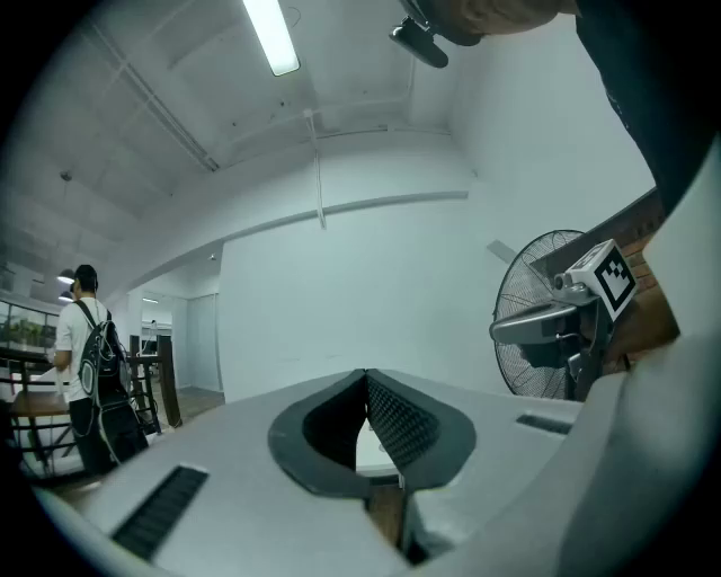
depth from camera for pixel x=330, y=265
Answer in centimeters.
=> 123.7 centimeters
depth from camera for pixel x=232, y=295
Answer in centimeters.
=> 125.5 centimeters
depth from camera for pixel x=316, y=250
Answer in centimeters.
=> 127.6 centimeters
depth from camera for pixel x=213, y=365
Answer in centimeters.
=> 299.6 centimeters
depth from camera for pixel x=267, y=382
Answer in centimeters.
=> 106.9 centimeters
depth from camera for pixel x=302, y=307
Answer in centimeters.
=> 118.1 centimeters
